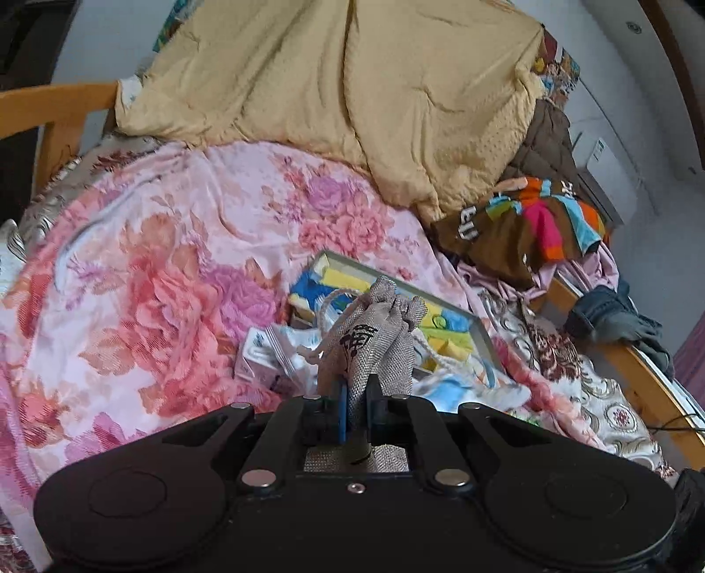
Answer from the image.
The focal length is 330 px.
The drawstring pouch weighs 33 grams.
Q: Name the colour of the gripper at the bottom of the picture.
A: The gripper is black.
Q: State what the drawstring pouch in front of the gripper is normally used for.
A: It is normally used for holding and carrying small items.
Q: In three-dimensional space, how far apart are the grey drawstring pouch at column 375, row 335 and the floral bedspread at column 146, row 282? Use m. Number only.
A: 0.233
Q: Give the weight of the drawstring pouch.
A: 33 grams
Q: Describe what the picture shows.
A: A black gripper is at a drawstring pouch above a bed with floral bedding, with a tray of colourful items behind the pouch and a pale yellow cover and clothes piled further back.
